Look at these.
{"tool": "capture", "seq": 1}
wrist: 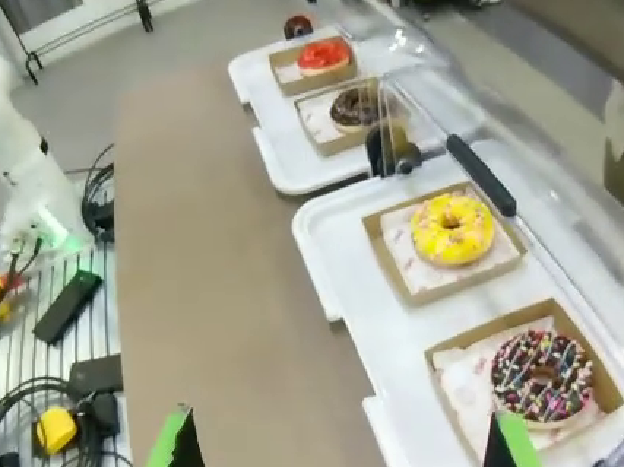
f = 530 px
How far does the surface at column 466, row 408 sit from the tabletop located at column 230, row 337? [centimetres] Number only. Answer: 26.7
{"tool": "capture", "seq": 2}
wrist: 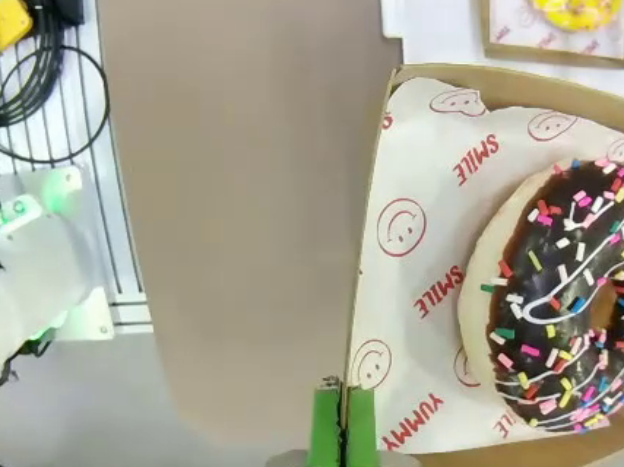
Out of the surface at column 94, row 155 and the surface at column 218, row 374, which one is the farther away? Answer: surface at column 94, row 155
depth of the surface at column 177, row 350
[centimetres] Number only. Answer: 53.1
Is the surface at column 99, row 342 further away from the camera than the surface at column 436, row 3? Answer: Yes.
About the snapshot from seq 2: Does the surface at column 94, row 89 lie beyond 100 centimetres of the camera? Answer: No.
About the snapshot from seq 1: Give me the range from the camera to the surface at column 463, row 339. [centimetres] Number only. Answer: 48.2
